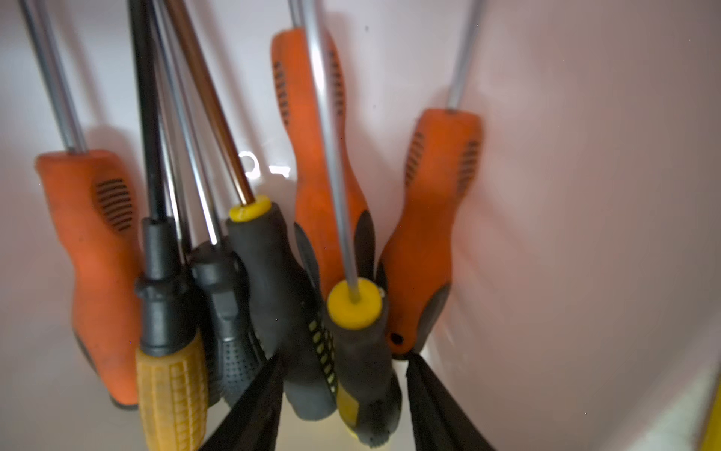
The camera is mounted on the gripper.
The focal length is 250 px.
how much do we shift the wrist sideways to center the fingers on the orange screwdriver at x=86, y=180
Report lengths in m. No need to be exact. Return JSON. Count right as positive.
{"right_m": -0.09}
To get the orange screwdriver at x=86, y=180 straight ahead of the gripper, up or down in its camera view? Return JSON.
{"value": "up"}
